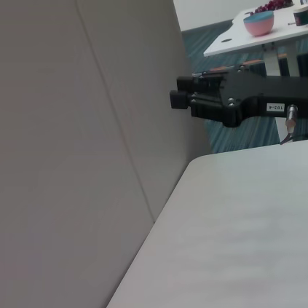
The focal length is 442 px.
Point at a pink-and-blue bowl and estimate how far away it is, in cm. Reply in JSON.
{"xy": [258, 24], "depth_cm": 180.2}
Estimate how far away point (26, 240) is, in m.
0.42
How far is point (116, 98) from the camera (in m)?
0.60
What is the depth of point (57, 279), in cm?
45.3
